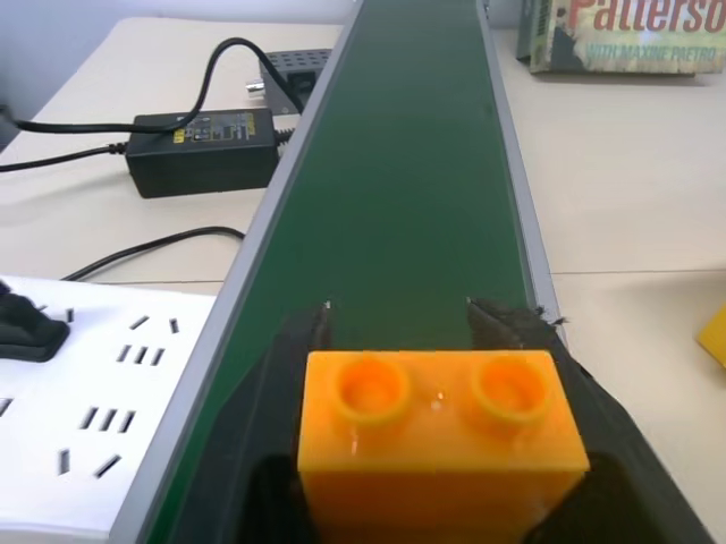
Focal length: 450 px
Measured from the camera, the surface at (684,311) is 23.9 cm away.
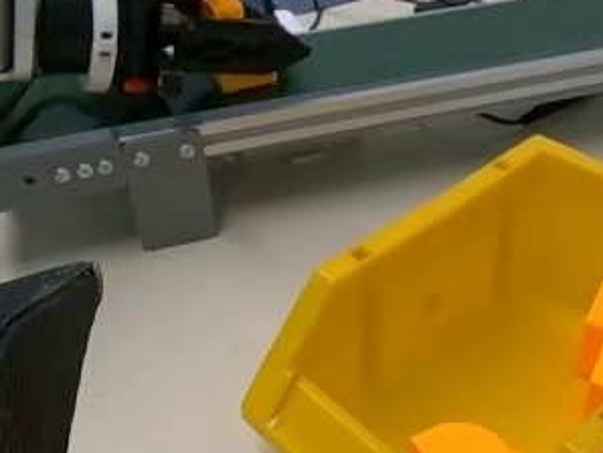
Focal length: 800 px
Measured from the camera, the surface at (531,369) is 35.2 cm away.
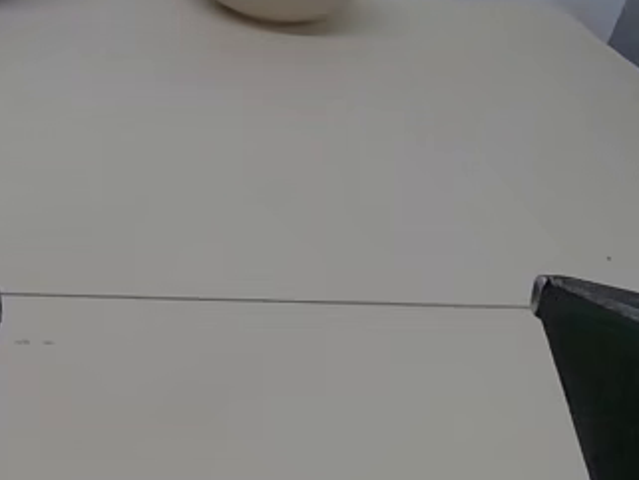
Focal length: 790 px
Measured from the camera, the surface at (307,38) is 55.6 cm away.
